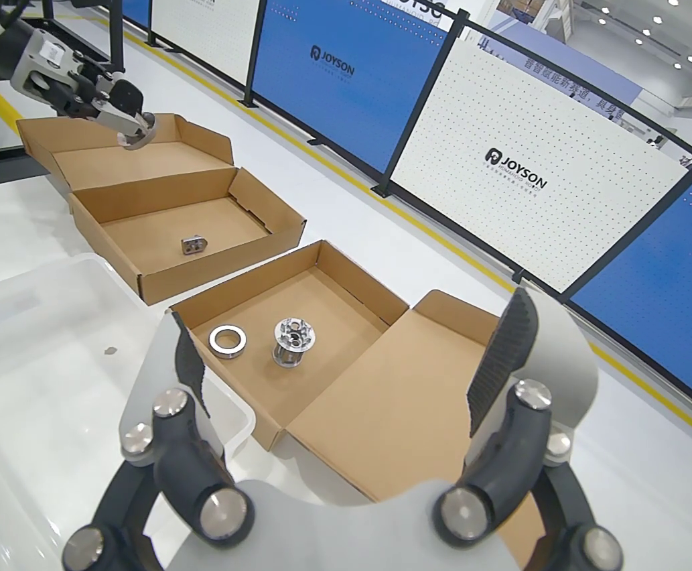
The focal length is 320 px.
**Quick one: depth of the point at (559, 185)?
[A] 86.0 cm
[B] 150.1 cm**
[A]

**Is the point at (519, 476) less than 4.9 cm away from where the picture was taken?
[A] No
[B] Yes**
[A]

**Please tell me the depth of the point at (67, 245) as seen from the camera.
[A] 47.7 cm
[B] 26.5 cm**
[A]

